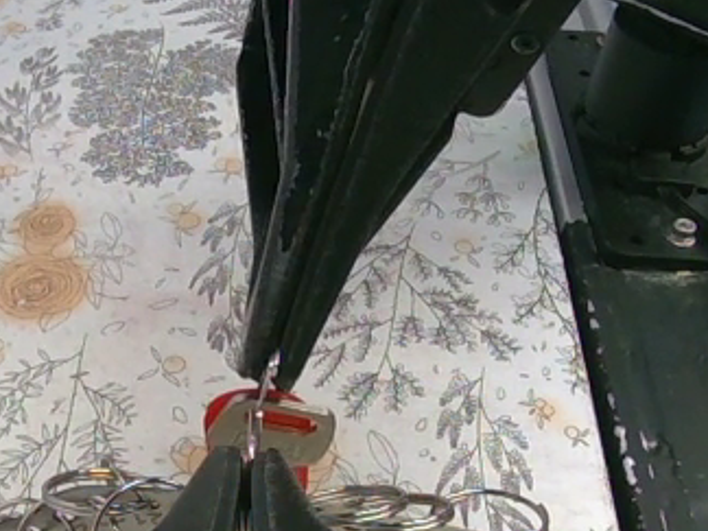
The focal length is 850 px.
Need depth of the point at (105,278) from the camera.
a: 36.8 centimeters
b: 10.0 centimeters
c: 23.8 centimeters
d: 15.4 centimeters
a
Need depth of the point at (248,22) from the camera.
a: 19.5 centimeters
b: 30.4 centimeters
a
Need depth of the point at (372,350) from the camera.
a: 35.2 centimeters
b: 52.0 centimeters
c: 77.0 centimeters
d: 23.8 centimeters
a
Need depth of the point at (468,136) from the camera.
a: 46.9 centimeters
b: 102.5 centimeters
a
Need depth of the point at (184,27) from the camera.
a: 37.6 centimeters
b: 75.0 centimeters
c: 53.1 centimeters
c
